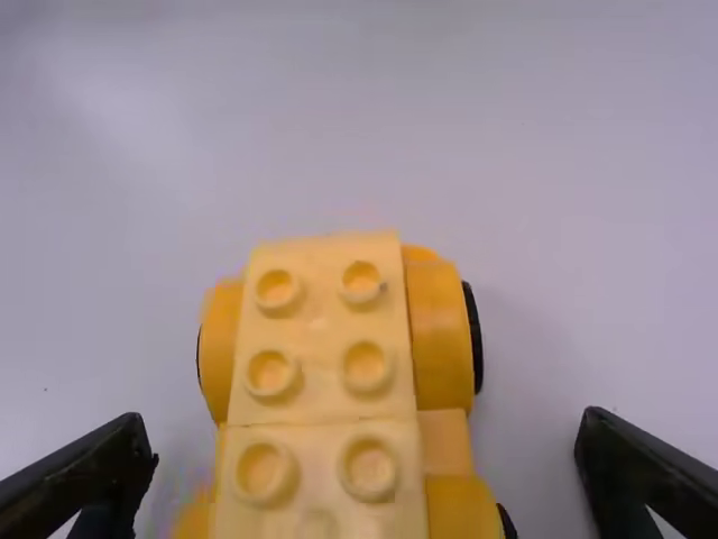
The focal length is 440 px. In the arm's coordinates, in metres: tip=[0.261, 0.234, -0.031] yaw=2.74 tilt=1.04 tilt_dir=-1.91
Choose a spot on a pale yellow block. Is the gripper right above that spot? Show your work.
Pale yellow block: pixel (344, 480)
Where the gripper would land: (363, 436)
Gap right in the picture ≈ 0.001 m
Gap up in the picture ≈ -0.014 m
Picture right, in the arm's axes = (cos(yaw), sin(yaw)) = (cos(2.74), sin(2.74)) = (-0.920, 0.391)
Picture up, in the arm's axes = (-sin(yaw), cos(yaw)) = (-0.391, -0.920)
Move = gap right * picture right + gap up * picture up = 0.001 * (-0.920, 0.391) + (-0.014) * (-0.391, -0.920) = (0.005, 0.013) m
New position = tip + move = (0.261, 0.234) + (0.005, 0.013) = (0.266, 0.247) m
Length of the move = sqrt(0.005^2 + 0.013^2) = 0.014 m
Lined up (within 0.02 m)? 0.014 < 0.02, so yes
